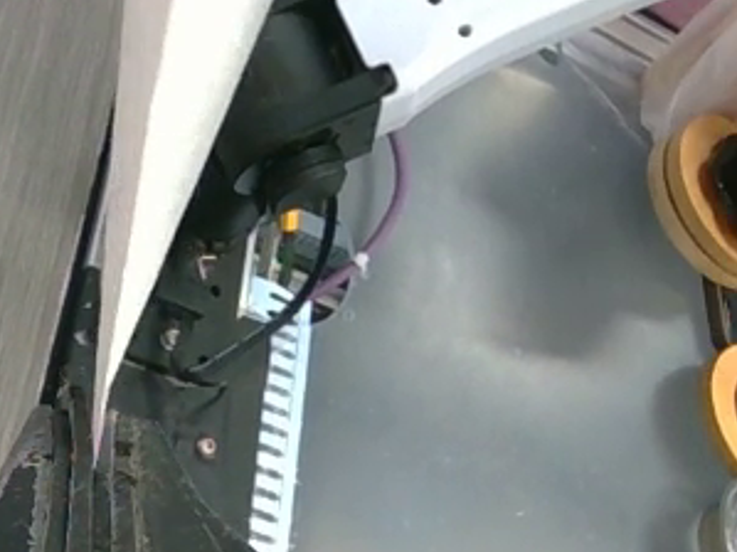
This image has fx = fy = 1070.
Is it the spot at column 85, row 237 or the spot at column 504, row 356 that's closer to the camera? Reply in plain English.
The spot at column 85, row 237, by the look of it.
What's the z-distance of the spot at column 319, row 181 from the camera? In cm, please. Reply in plain English.
Somewhere near 45.0 centimetres.
Quick check: how far is the spot at column 395, row 368 from the spot at column 85, row 237? In cm, please. Reply in plain English.
That's roughly 19.0 centimetres.
Can you tell if the spot at column 395, row 368 is more than 100 centimetres away from the camera? True or false?
false
Report the depth value at the spot at column 245, row 513. In cm, please. Reply in plain English.
I'd say 50.7 centimetres.
how far away is the spot at column 225, row 425 from the spot at column 504, row 356
In cm, please. Reply in plain English.
I'd say 20.5 centimetres.
